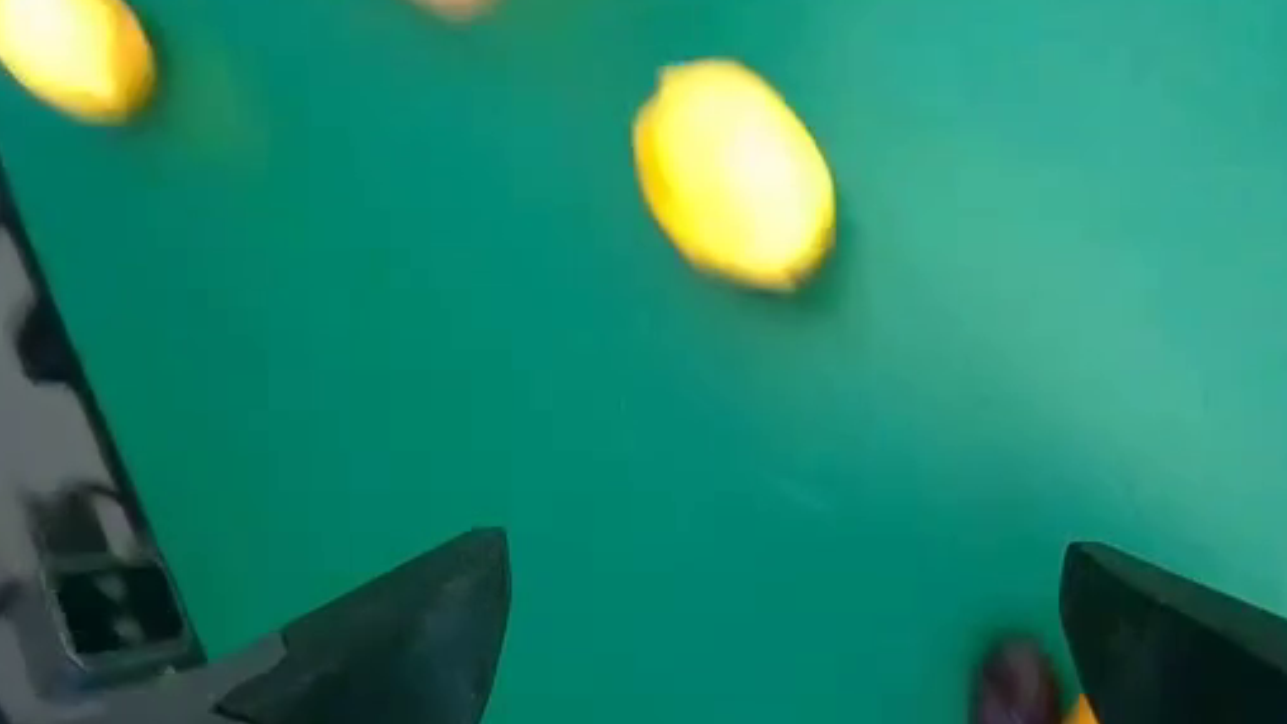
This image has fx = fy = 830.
**the lemon at [733, 170] broader than 2 cm**
yes

**If I drew a straight line from the lemon at [733, 170] to the dark purple eggplant at [1014, 715], how long would it be?**
15.7 cm

**In the real world, how long is the lemon at [733, 170]?**
6.8 cm

